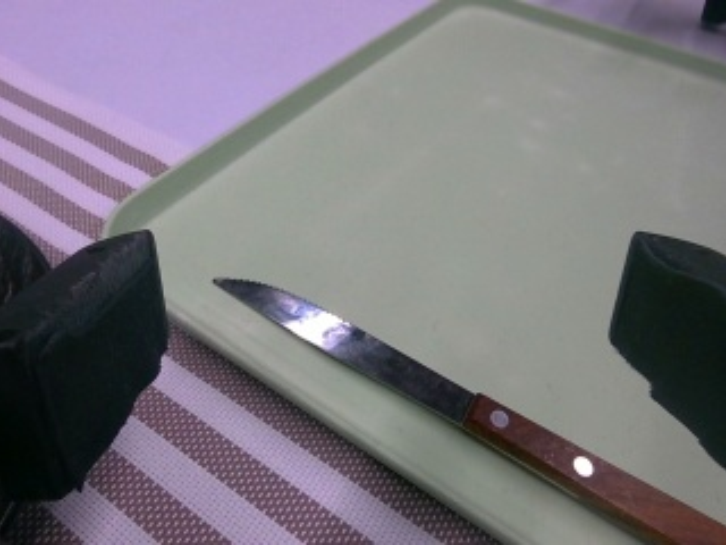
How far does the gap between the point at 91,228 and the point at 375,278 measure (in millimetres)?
127

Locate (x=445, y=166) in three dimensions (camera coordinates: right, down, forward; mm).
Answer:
(43, -56, 261)

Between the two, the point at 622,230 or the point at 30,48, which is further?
the point at 30,48

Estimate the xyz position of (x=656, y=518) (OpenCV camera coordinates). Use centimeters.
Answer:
(8.6, 7.2, 14.5)

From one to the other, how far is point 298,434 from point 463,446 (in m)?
0.06

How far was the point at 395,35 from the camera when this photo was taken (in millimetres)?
342

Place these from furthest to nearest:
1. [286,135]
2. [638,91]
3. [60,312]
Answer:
1. [638,91]
2. [286,135]
3. [60,312]

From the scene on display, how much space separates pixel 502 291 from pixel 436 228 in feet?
0.14

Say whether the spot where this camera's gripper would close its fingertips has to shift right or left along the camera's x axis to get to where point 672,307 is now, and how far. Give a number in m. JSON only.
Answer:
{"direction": "right", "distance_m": 0.041}

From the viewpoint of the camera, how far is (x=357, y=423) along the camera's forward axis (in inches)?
6.39

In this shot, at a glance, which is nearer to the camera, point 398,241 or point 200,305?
point 200,305

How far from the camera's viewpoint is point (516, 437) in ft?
0.51

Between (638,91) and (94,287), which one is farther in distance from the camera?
(638,91)

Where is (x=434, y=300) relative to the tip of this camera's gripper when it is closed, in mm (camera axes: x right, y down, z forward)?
(21, 9, 89)

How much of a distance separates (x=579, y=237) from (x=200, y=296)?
17.3 centimetres

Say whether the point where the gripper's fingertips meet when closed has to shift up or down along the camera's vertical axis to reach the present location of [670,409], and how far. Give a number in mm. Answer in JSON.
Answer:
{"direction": "down", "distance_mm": 20}

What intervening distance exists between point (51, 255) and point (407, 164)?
6.71 inches

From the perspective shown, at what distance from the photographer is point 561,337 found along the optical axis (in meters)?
0.19

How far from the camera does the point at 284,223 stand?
0.22 m

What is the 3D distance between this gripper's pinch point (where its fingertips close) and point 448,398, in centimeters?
7.2

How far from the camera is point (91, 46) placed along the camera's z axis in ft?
1.05

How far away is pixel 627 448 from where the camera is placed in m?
0.17

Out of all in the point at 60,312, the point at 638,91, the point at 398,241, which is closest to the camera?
the point at 60,312

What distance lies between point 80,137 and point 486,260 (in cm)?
21.8

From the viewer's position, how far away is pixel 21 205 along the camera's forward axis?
219 millimetres

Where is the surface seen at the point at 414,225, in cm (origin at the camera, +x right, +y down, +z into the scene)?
(2.3, -2.2, 22.9)

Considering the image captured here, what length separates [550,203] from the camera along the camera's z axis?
249 millimetres
